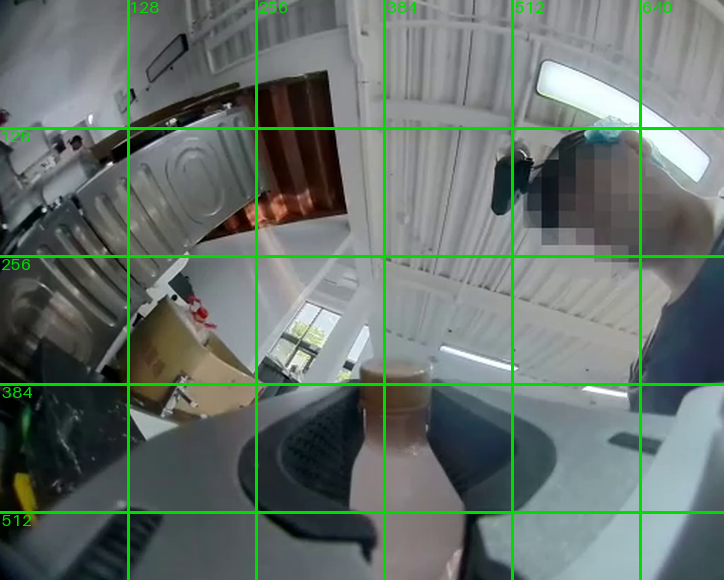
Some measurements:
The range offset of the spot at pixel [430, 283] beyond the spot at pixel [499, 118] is 1.51m.
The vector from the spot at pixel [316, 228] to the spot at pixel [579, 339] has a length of 3.53m.
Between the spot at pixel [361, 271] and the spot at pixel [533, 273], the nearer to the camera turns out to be the spot at pixel [533, 273].
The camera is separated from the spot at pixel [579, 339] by 1.93m.
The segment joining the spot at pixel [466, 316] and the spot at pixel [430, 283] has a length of 0.85m.
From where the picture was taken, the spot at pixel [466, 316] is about 2.68m away.
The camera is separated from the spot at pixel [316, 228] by 2.19m.
